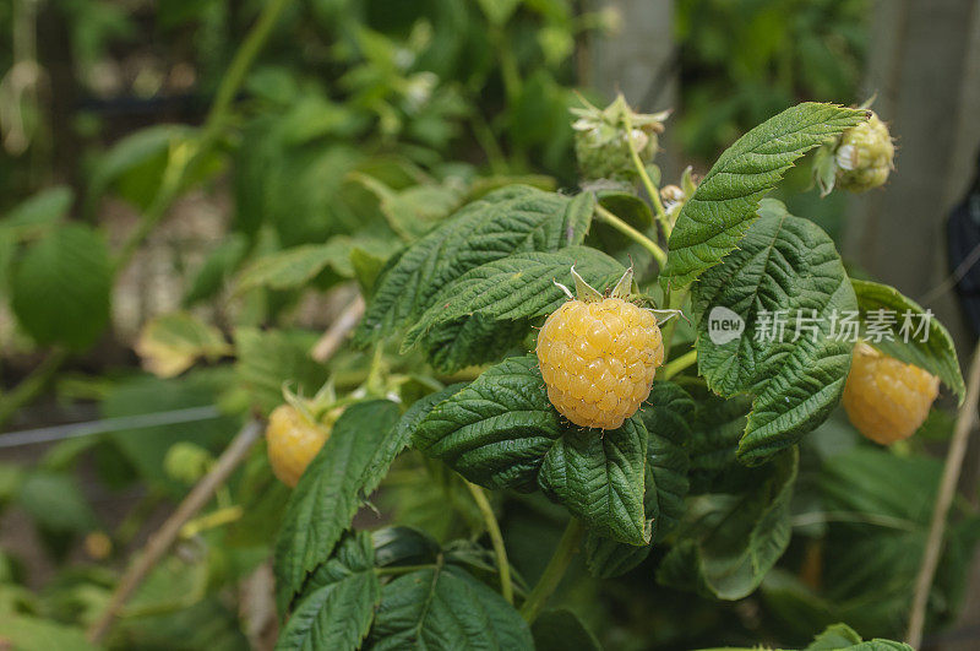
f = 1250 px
(1) What's the camera depth reading for the ripe golden raspberry at [599, 357]? Roughly is fine. Answer in a sentence.
Solution: Measured from the camera, the ripe golden raspberry at [599, 357] is 7 in away.
(2) How far is the leaf petiole at [494, 540] from me, looking through this camera? Roughly is fine. Answer in a sentence.
Solution: The leaf petiole at [494, 540] appears at a camera distance of 9 in.
(3) Tell me the distance from the viewpoint to the hairy stem at [647, 180]. Roughly is fine. Answer in a sentence.
Solution: The estimated depth of the hairy stem at [647, 180] from the camera is 9 in.
(4) Depth to the green unripe raspberry at [614, 140], please. Roughly is fine. Answer in a sentence.
Solution: Measured from the camera, the green unripe raspberry at [614, 140] is 9 in away.
(5) Depth comparison between pixel [615, 486] and pixel [976, 298]: which is farther? Answer in a sentence.
Solution: In terms of distance to the camera, between pixel [615, 486] and pixel [976, 298] the larger belongs to pixel [976, 298].
